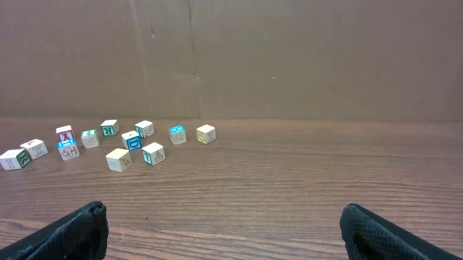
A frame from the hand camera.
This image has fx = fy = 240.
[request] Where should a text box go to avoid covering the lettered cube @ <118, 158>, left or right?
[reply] Right
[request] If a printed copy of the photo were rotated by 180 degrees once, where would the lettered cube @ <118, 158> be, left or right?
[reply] Right
